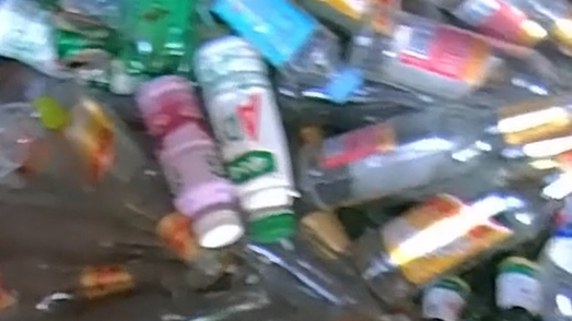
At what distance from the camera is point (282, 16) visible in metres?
0.726

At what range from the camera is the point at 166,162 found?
2.407ft

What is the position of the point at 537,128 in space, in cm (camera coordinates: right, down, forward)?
(20.6, -2.8, 67.7)

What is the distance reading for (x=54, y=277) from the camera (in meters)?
0.750

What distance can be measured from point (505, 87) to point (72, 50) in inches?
16.76

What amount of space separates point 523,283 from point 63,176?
0.466 m

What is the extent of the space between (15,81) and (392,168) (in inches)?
18.05

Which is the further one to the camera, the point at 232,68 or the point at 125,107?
the point at 125,107

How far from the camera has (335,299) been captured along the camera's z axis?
0.749 meters

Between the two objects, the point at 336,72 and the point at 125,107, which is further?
the point at 125,107

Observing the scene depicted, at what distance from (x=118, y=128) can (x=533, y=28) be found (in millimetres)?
412

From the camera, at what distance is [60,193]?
82.7 cm

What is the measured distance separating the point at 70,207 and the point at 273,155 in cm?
25.3

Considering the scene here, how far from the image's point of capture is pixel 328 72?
2.453ft

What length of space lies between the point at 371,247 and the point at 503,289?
117mm

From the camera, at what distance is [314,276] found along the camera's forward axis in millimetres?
755

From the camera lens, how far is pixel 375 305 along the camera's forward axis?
0.758 metres

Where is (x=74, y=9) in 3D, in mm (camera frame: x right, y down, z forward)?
(-224, -161, 801)

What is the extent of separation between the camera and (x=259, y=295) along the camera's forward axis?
780 millimetres

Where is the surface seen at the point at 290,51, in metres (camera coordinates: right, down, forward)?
(0.003, -0.102, 0.731)
